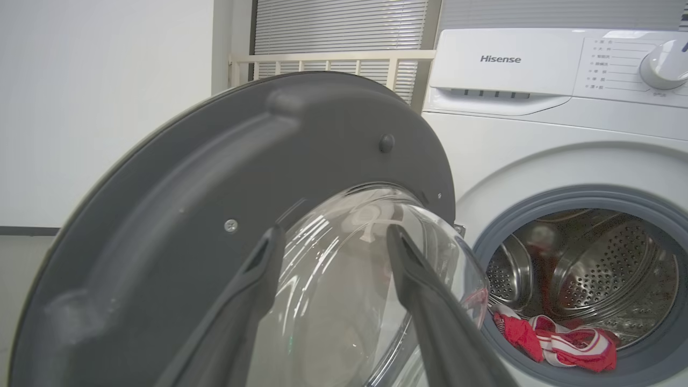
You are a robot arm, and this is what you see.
Q: Does the washing machine at (537, 135) or the spot at (472, 205) sit farther from the camera?
A: the spot at (472, 205)
Q: the depth at the spot at (628, 256)? (Unit: centimetres)
A: around 60.9 cm
Q: 90 cm: is the spot at (592, 183) farther than that from the camera? (yes/no)
A: no
Q: quick check: the spot at (536, 296) or the spot at (546, 333) closer to cam?
A: the spot at (546, 333)
Q: Which has the larger distance to the camera, the spot at (624, 130) or the spot at (534, 227)?
A: the spot at (534, 227)
Q: Judging from the image, how far is the washing machine at (537, 135) from the spot at (546, 333)? (Unit: centimetres)
A: around 37.8 cm
